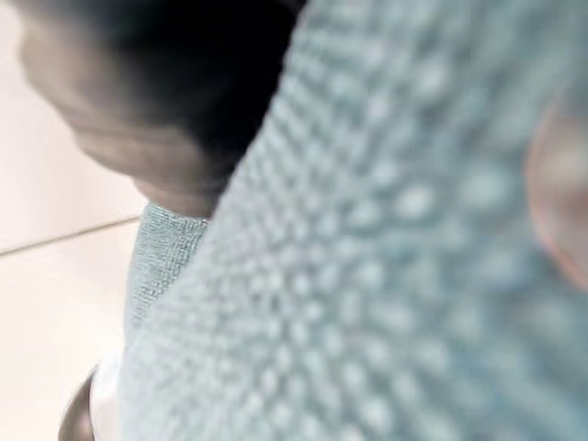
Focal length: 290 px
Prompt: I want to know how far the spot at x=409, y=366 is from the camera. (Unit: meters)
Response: approximately 0.04 meters

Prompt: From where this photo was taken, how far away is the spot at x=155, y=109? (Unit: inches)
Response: approximately 3 inches

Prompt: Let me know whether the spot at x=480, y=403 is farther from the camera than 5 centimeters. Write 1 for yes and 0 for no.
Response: 0

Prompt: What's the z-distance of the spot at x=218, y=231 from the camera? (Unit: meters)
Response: approximately 0.08 meters

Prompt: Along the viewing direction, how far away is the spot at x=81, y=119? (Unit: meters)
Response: approximately 0.09 meters

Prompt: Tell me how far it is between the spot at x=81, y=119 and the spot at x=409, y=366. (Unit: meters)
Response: approximately 0.11 meters

